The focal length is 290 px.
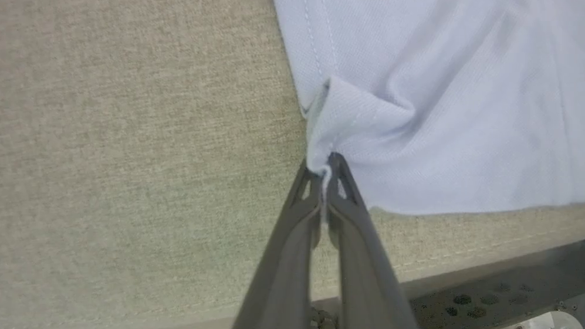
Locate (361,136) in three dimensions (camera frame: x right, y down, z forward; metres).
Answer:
(0.028, -0.011, 0.112)

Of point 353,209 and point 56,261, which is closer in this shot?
point 353,209

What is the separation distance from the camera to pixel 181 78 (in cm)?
11.5

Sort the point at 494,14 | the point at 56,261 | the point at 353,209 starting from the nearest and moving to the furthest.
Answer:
the point at 353,209 < the point at 494,14 < the point at 56,261

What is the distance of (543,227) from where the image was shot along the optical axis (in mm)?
137

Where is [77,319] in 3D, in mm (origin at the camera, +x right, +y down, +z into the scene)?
(-101, 73, 141)

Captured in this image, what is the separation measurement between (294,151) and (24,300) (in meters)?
0.144

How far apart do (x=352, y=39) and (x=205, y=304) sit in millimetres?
137

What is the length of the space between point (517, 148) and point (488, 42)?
0.052 meters

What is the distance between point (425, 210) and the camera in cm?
13.1

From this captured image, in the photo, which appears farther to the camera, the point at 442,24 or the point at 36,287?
the point at 36,287

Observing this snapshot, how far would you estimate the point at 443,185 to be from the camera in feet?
0.417

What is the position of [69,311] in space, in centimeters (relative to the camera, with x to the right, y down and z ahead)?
(-10.3, 6.8, 14.0)

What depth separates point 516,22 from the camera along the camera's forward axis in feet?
0.358

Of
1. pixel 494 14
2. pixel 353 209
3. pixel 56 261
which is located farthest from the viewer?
pixel 56 261

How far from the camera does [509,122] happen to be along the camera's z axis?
0.122 m

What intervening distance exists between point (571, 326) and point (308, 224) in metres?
0.469

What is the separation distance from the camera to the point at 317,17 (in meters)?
0.111

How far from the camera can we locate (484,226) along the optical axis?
0.133 meters

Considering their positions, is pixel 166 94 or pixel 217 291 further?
pixel 217 291

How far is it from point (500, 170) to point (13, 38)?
0.720ft

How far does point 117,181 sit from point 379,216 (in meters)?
0.115

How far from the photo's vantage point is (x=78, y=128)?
120 millimetres
